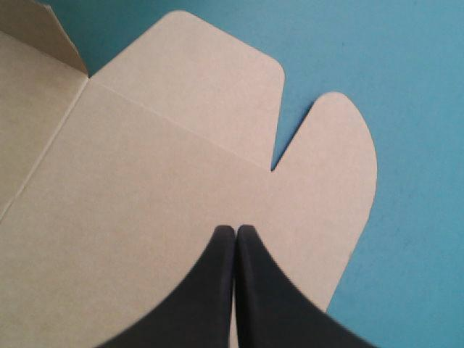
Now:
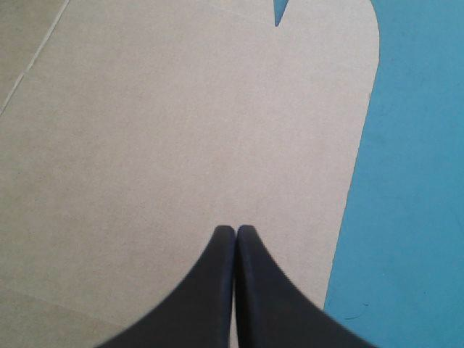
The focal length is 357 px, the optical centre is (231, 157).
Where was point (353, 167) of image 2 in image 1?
hidden
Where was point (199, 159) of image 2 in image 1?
hidden
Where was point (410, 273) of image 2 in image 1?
out of view
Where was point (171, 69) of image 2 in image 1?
[160, 209]
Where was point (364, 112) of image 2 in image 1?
[341, 273]
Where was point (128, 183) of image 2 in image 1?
[106, 326]
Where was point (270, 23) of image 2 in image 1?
[265, 167]
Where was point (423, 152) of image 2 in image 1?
[389, 320]
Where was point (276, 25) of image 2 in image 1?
[271, 170]
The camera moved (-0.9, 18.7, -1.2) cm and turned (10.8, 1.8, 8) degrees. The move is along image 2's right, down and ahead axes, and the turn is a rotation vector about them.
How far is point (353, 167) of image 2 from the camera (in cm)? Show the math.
Same point in image 1: hidden, so can't triangulate
Depth ≈ 29.7 cm
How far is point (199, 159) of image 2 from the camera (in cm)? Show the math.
Same point in image 1: hidden, so can't triangulate
Depth ≈ 28.6 cm
